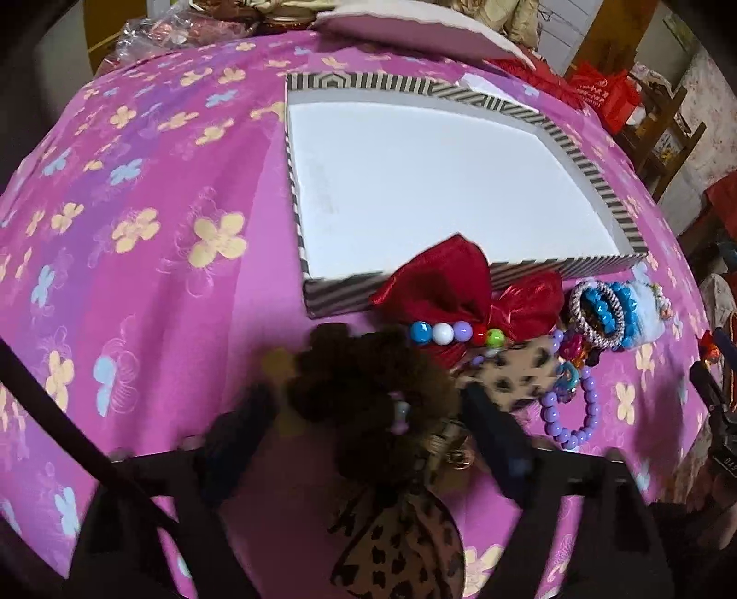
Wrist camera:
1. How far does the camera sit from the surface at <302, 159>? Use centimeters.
Approx. 17.8 cm.
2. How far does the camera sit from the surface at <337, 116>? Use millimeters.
Approx. 209 mm.
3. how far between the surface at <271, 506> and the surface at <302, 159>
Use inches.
Approx. 8.2 in.
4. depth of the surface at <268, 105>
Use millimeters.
Approx. 210 mm.
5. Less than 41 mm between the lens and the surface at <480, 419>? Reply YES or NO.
NO.
